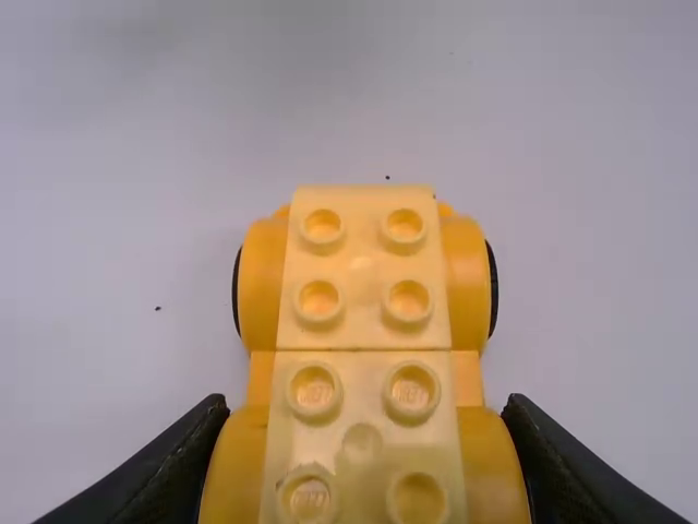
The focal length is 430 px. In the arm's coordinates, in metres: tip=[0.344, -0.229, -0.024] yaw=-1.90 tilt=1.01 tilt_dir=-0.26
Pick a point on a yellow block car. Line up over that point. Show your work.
Yellow block car: pixel (365, 367)
Where the gripper would land: (360, 420)
Error right in the image: about 0.004 m
Error up in the image: about 0.004 m
Image right, in the arm's axes = (cos(yaw), sin(yaw)) = (cos(-1.90), sin(-1.90)) = (-0.323, -0.946)
Image up, in the arm's axes = (-sin(yaw), cos(yaw)) = (0.946, -0.323)
Move = error right * image right + error up * image up = 0.004 * (-0.323, -0.946) + 0.004 * (0.946, -0.323) = (0.002, -0.005) m
New position = tip + move = (0.344, -0.229) + (0.002, -0.005) = (0.346, -0.234) m
Distance to move = sqrt(0.002^2 + (-0.005)^2) = 0.005 m
Already lined up (within 0.02 m)? 0.005 < 0.02, so yes
